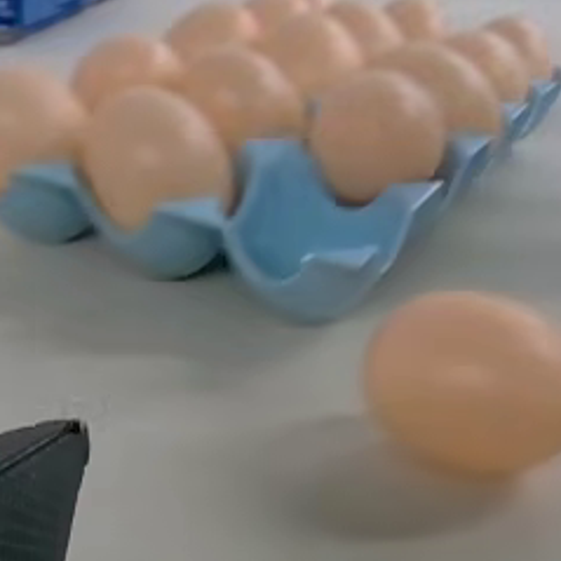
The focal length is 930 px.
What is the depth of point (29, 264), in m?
0.28
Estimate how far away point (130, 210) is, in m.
0.26
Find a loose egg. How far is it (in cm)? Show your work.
Location: (477, 381)
Edges: (459, 475), (494, 296)
Span in the image = √((494 − 459)² + (475 − 296)²) = 182 px
Physical span ≈ 4.0 cm
Depth = focal length × physical span ÷ span in the image = 930 × 4.0 ÷ 182 = 20.4 cm
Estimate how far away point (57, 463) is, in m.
0.09
